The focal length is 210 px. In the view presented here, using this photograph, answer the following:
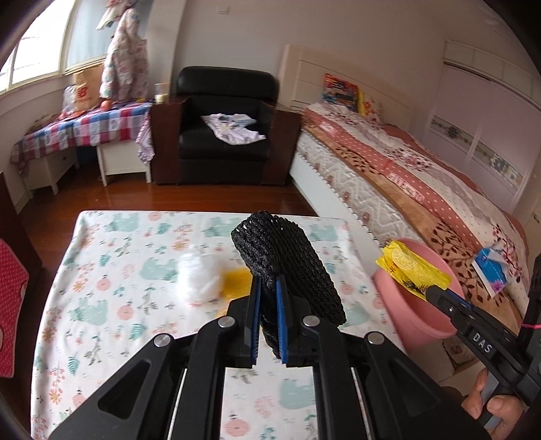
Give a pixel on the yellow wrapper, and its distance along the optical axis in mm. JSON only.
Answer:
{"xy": [411, 269], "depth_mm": 186}

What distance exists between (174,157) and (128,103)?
0.61 meters

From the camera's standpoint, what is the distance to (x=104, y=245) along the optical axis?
0.831 feet

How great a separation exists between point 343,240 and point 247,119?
1.31m

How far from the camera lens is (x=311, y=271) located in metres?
0.13

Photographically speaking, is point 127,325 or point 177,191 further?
point 177,191

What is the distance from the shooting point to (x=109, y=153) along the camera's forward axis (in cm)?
100.1

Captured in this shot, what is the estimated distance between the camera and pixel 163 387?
0.04 m

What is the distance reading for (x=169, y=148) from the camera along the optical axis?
1064 millimetres

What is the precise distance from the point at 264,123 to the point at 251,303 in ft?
4.60

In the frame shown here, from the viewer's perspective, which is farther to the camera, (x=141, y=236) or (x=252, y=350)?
(x=141, y=236)

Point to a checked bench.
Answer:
[81, 132]

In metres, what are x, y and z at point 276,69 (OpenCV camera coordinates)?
(0.060, -1.424, 1.455)

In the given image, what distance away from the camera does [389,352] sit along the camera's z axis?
5.4 centimetres

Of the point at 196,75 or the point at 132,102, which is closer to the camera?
the point at 132,102

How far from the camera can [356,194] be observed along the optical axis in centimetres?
82.8

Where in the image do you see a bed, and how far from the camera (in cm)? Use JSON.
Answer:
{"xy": [423, 176], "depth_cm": 61.2}

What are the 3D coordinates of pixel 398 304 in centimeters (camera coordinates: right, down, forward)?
(19.1, 11.0, 25.2)

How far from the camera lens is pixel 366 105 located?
5.275 ft

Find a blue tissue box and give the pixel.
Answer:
[490,271]

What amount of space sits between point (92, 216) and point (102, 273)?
133mm

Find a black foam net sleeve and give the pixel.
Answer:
[287, 261]

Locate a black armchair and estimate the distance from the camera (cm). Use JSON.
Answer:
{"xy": [197, 145], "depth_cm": 107.8}
